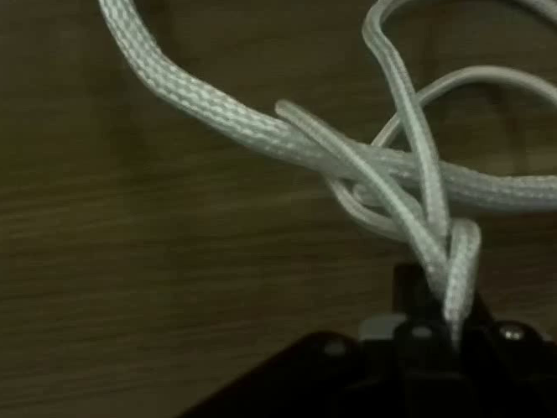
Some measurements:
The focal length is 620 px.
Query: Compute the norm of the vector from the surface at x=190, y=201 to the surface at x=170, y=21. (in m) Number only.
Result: 0.079
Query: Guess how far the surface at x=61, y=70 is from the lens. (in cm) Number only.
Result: 27.4
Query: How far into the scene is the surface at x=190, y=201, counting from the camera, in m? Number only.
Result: 0.279
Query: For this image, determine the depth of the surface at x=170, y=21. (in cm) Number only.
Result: 27.5
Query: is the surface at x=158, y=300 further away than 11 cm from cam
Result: Yep
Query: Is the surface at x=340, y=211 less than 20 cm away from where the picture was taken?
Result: Nope
